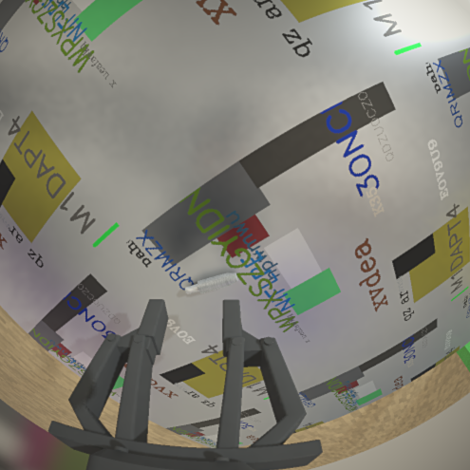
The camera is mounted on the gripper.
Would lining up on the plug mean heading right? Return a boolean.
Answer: True
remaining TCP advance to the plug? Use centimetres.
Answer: 2.9 cm in the pointing direction.
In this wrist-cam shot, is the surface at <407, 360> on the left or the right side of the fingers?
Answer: Right, that's it.
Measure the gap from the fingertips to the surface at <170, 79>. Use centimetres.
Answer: 13.7 cm, roughly.
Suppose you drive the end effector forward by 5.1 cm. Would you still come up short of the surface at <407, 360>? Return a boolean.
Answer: False
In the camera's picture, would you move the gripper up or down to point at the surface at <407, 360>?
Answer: Shift down.
